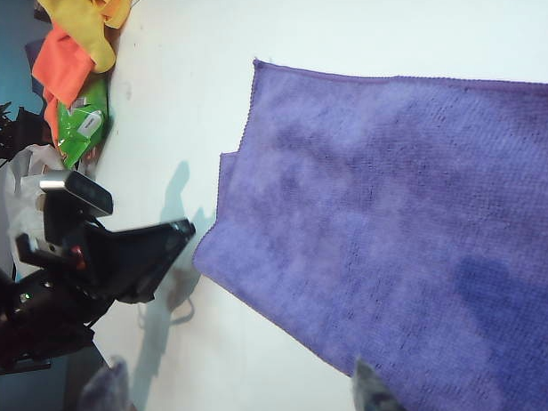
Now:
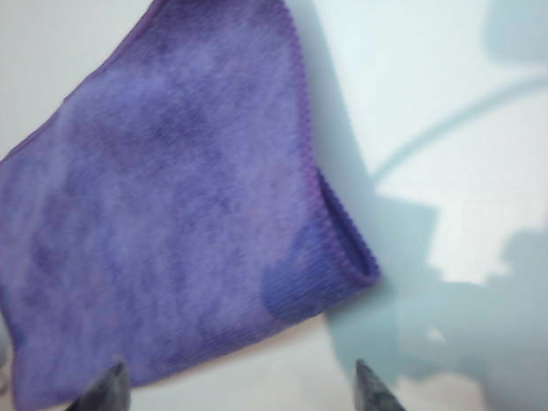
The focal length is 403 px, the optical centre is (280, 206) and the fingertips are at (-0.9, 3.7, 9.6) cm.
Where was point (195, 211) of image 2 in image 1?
[479, 293]
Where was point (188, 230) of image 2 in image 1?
[456, 299]
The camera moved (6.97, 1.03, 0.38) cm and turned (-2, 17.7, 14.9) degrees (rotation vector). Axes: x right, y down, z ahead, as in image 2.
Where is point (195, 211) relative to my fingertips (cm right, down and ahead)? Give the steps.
Match in image 1: (479, 293)
Lens distortion: small
With the camera's turn undone = (479, 293) rotated by (2, -17.7, -14.9) degrees = (353, 237)
Shift in x = 353 - 195 = 158 px
Pixels from centre = 353 - 280 = 73 px
Depth = (focal length * move right - pixels from centre * move ahead) / shift = (403 * 6.97 - 73 * 0.38) / 158 = (2808.91 - 27.74) / 158 = 2781.17 / 158 = 17.6 cm
Right of the camera = (x - centre x) * depth / focal length = (195 - 280) * 17.6 / 403 = -3.7 cm
Down from the camera = (y - centre y) * depth / focal length = (211 - 206) * 17.6 / 403 = 0.2 cm
From the fingertips = (right, down, depth) - fingertips = (-3.7, 0.2, 17.6) - (-0.9, 3.7, 9.6) = (-2.8, -3.5, 8.0) cm
Would the fingertips close on that exact spot? no
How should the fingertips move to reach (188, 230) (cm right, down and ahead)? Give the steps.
Match in image 1: (456, 299)
Lens distortion: small
With the camera's turn undone = (456, 299) rotated by (2, -17.7, -14.9) degrees = (336, 248)
Shift in x = 336 - 188 = 148 px
Pixels from centre = 336 - 280 = 56 px
Depth = (focal length * move right - pixels from centre * move ahead) / shift = (403 * 6.97 - 56 * 0.38) / 148 = (2808.91 - 21.28) / 148 = 2787.63 / 148 = 18.8 cm
Right of the camera = (x - centre x) * depth / focal length = (188 - 280) * 18.8 / 403 = -4.3 cm
Down from the camera = (y - centre y) * depth / focal length = (230 - 206) * 18.8 / 403 = 1.1 cm
From the fingertips = (right, down, depth) - fingertips = (-4.3, 1.1, 18.8) - (-0.9, 3.7, 9.6) = (-3.4, -2.6, 9.2) cm
Would the fingertips close on that exact spot? no
